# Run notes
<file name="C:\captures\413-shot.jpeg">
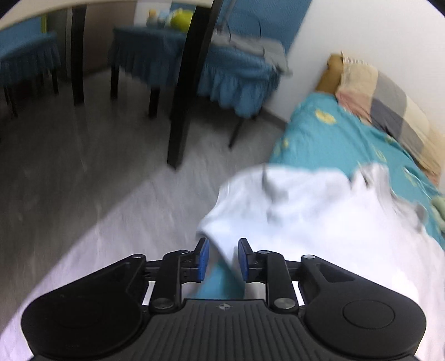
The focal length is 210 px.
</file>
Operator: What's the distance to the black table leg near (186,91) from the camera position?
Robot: The black table leg near (186,91) has a depth from the camera of 58.9 centimeters.
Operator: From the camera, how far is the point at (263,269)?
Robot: Along the camera's viewing axis, the point at (263,269) is 9.5 centimeters out.
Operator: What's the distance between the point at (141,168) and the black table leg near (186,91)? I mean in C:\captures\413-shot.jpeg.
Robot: Measured point to point, the point at (141,168) and the black table leg near (186,91) are 34.6 centimeters apart.
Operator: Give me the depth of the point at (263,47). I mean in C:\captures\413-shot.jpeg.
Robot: The z-distance from the camera to the point at (263,47) is 85.1 centimeters.
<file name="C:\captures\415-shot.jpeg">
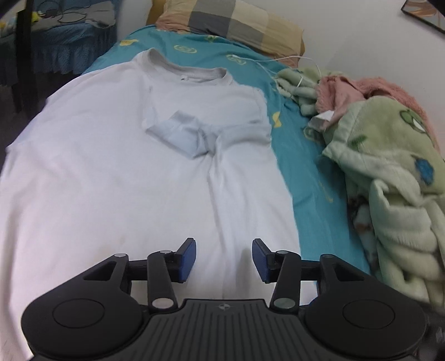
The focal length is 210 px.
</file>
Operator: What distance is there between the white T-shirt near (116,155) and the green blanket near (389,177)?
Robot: The estimated distance from the green blanket near (389,177) to the white T-shirt near (116,155) is 43.5 centimeters.
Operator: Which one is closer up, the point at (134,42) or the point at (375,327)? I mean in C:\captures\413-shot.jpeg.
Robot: Looking at the point at (134,42) and the point at (375,327), the camera sits closer to the point at (375,327).
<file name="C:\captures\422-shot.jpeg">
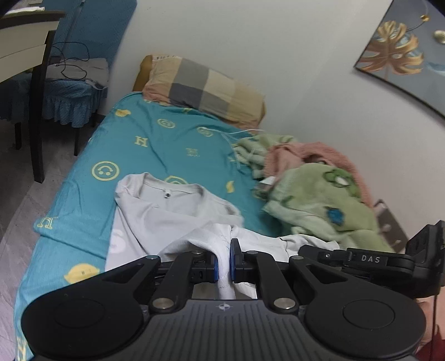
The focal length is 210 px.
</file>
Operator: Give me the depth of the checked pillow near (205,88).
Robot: Measured from the camera, the checked pillow near (205,88) is 105.9 centimeters away.
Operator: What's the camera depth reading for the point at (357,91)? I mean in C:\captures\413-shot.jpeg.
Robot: The picture puts the point at (357,91) at a depth of 67.3 centimeters.
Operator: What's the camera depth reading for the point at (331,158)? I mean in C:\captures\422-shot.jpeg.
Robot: The distance from the camera to the point at (331,158) comes out to 72.3 centimeters.
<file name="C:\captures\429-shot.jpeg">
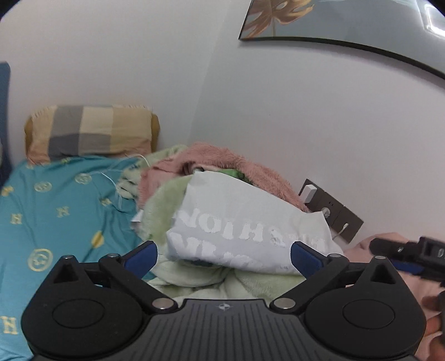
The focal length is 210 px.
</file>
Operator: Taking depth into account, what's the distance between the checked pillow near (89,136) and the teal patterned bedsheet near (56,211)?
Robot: A string stretched from the checked pillow near (89,136) to the teal patterned bedsheet near (56,211) would measure 49.4 centimeters.
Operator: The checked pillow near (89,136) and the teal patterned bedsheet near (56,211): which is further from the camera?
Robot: Of the checked pillow near (89,136) and the teal patterned bedsheet near (56,211), the more distant from the viewpoint is the checked pillow.
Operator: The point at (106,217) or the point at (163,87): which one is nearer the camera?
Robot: Comparing the point at (106,217) and the point at (163,87), the smaller distance from the camera belongs to the point at (106,217).
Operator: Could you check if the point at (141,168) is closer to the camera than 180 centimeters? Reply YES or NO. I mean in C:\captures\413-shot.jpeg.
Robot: YES
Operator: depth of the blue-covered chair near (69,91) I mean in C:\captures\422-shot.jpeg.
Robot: The distance from the camera to the blue-covered chair near (69,91) is 73.6 centimeters.
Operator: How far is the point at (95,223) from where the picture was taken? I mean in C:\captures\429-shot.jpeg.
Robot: The depth of the point at (95,223) is 58.3 centimeters.
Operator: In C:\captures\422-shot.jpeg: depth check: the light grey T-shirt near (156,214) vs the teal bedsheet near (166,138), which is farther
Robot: Seen from the camera, of the light grey T-shirt near (156,214) and the teal bedsheet near (166,138) the further one is the teal bedsheet.
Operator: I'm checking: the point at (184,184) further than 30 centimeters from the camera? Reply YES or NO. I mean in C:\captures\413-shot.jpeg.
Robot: YES
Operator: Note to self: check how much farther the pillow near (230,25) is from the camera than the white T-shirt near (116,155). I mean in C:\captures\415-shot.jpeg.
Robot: Behind the white T-shirt near (116,155), at a greater camera distance, sits the pillow near (230,25), by 47.6 centimeters.
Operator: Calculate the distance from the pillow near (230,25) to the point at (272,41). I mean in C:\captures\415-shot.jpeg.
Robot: From the pillow near (230,25) to the point at (272,41) it is 22.1 centimeters.
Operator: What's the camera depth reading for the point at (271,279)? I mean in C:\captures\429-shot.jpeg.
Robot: Seen from the camera, the point at (271,279) lies at a depth of 31.1 centimeters.
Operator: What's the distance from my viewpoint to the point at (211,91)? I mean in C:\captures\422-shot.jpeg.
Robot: The depth of the point at (211,91) is 107.1 centimeters.
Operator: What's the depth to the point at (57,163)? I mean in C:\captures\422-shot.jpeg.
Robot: The distance between the lens and the point at (57,163) is 88.5 centimeters.
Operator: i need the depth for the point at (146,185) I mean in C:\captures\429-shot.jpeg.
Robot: The depth at the point at (146,185) is 66.1 centimeters.
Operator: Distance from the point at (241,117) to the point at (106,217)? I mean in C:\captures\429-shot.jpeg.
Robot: distance from the point at (106,217) to the point at (241,117) is roughly 75.8 centimeters
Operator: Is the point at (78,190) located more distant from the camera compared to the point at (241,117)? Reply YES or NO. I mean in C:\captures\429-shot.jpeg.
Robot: NO
